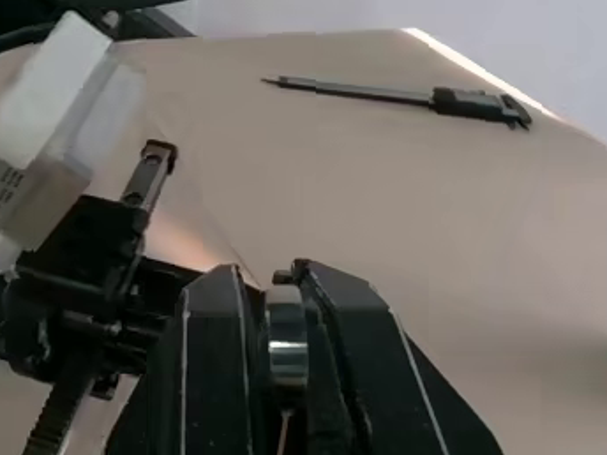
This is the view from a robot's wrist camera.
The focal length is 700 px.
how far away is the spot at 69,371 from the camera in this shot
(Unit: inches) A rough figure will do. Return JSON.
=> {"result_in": 8}
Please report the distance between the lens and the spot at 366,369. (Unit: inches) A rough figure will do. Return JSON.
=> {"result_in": 3}
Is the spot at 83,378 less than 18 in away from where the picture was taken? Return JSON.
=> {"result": true}
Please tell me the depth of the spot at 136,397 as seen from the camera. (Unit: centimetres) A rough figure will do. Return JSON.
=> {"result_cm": 7}
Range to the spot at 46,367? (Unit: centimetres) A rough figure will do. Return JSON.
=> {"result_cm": 19}
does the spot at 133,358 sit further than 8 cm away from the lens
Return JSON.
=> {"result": true}
